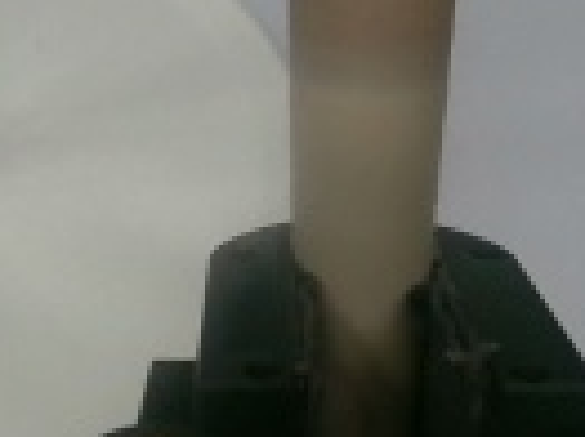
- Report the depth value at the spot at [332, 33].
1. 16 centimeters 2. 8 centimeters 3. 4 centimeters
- 2. 8 centimeters
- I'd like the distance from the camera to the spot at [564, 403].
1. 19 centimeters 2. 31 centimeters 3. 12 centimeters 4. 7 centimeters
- 4. 7 centimeters
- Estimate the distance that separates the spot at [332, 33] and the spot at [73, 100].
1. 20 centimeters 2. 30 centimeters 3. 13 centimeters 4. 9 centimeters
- 1. 20 centimeters
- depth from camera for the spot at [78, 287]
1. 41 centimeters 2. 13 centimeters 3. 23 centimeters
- 3. 23 centimeters
